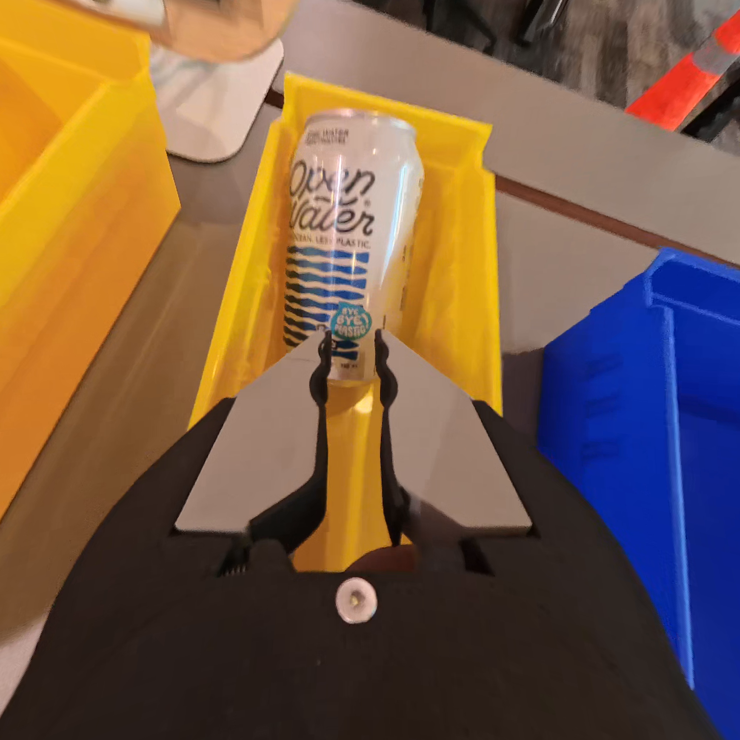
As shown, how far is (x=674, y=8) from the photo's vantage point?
2124 millimetres

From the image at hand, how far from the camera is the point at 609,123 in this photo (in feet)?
1.22

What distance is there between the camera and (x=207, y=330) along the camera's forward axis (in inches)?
8.62

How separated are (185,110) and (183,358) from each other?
0.21 m

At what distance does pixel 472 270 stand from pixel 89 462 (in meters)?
0.23

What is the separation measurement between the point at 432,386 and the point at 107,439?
0.19m

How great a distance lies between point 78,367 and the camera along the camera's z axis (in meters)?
0.18

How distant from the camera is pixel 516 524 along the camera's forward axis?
6.6 centimetres

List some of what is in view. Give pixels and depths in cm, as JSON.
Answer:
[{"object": "big yellow bin", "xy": [48, 221], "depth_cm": 13.2}, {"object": "white stand", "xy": [220, 102], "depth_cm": 27.0}, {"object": "blue bin", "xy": [662, 443], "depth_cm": 14.6}, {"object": "narrow yellow bin", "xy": [455, 266], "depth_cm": 17.5}]

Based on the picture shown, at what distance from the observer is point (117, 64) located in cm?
16.0

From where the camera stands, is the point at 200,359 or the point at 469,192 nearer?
the point at 469,192

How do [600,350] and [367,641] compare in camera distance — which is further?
[600,350]

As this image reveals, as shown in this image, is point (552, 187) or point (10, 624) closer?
point (10, 624)

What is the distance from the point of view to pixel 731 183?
379 mm

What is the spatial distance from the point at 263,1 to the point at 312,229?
0.10m

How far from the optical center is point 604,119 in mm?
371

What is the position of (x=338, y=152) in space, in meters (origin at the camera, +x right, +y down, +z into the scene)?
(-0.013, -0.088, 0.137)

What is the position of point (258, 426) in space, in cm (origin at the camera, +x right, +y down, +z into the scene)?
(-2.8, 1.4, 8.4)
